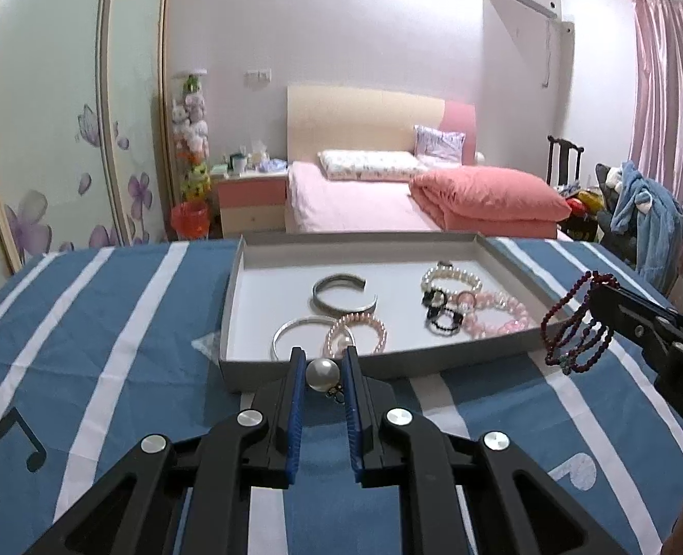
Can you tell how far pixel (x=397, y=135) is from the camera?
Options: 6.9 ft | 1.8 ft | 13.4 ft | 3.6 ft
6.9 ft
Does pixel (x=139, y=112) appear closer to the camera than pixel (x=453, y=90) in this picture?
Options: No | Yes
Yes
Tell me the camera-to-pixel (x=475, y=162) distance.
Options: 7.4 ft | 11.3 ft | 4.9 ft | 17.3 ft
7.4 ft
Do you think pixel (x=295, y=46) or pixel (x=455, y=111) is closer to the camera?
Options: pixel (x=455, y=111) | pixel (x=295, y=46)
pixel (x=295, y=46)
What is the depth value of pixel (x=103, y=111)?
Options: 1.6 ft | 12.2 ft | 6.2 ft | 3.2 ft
3.2 ft
